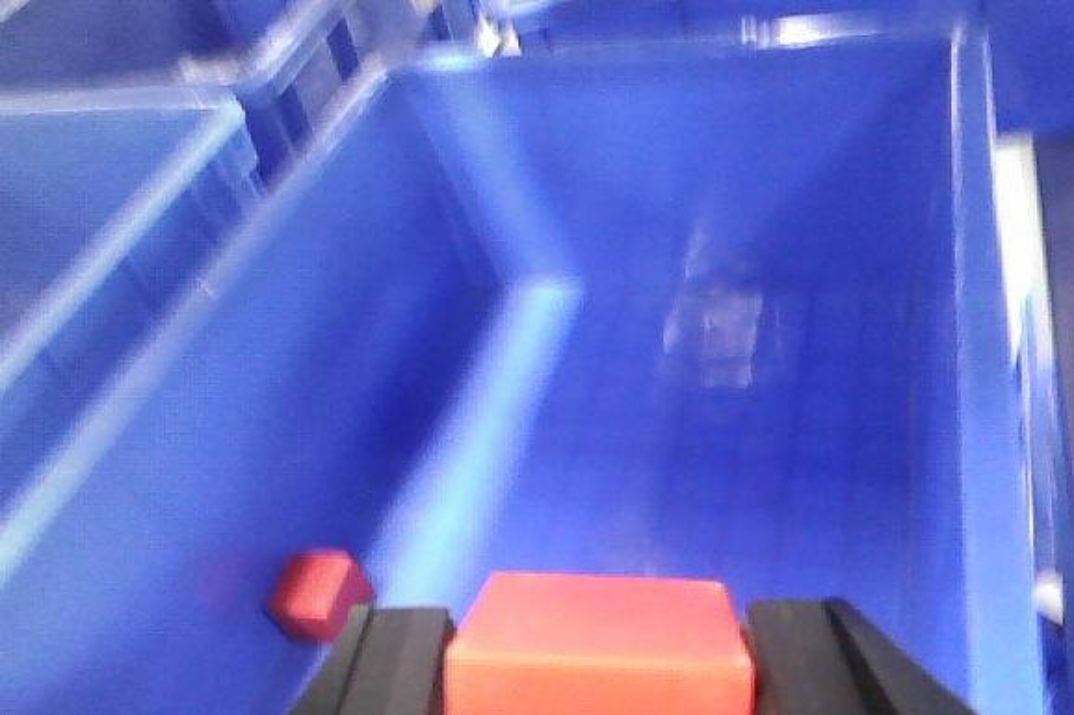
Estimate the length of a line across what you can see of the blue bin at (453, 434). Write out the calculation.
Actual span ≈ 35.2 cm
Edge pixels: (49, 473), (1011, 382)
Span in pixels = sqrt((1011 - 49)^2 + (473 - 382)^2) = 966 px
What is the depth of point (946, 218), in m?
0.416
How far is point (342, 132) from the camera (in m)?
0.508
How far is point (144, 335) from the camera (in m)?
0.482
